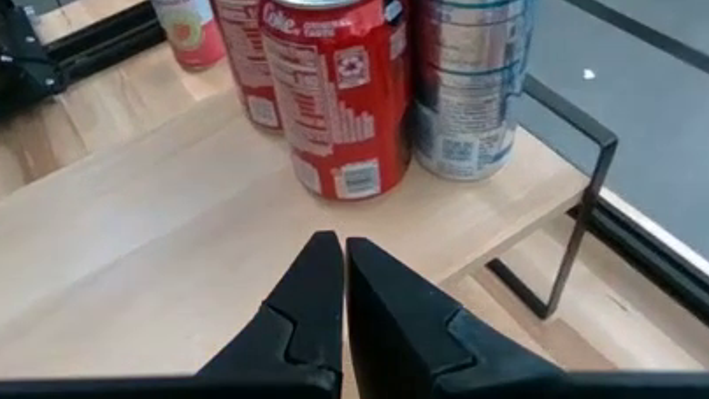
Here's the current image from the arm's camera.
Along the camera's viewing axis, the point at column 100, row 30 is 0.671 m out.
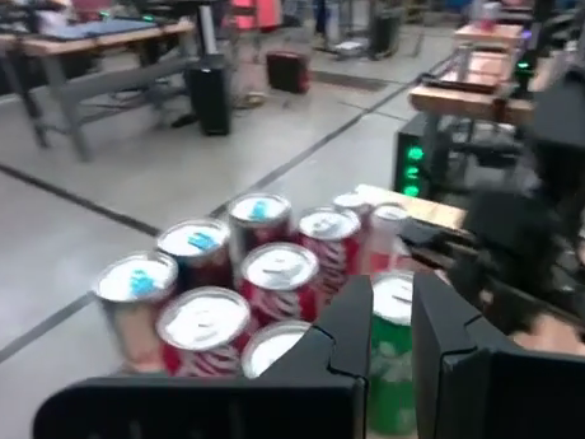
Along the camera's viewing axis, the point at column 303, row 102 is 4.294 m out.
